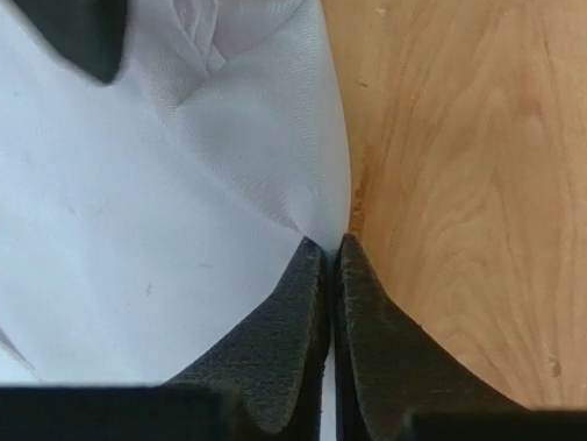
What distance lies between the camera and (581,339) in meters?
0.192

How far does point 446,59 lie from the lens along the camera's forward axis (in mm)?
185

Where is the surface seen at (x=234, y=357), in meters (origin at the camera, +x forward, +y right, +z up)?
(0.088, -0.007, -0.016)

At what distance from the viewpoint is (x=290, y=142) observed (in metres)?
0.165

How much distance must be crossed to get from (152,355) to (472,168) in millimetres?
95

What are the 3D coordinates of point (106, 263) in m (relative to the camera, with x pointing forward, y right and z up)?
(0.201, -0.048, -0.011)

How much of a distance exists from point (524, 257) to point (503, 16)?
2.40 inches

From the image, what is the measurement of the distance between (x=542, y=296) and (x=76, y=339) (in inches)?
4.85

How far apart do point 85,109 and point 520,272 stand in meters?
0.118

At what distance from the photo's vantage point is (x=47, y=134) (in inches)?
7.80

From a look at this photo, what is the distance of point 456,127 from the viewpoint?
188 millimetres

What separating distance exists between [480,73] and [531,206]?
1.41 inches

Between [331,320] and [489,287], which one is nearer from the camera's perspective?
[331,320]

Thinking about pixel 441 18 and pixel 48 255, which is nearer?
pixel 441 18

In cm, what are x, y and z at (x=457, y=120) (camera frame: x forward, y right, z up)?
(18.8, 4.2, 2.5)

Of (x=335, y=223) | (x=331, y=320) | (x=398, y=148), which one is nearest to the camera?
(x=331, y=320)

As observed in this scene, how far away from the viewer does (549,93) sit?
18.1cm

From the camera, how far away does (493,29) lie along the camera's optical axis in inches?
7.11

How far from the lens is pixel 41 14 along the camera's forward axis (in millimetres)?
114

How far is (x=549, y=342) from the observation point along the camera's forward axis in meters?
0.195

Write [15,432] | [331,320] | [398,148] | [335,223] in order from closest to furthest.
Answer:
1. [15,432]
2. [331,320]
3. [335,223]
4. [398,148]

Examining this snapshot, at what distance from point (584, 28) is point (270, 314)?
0.118 meters
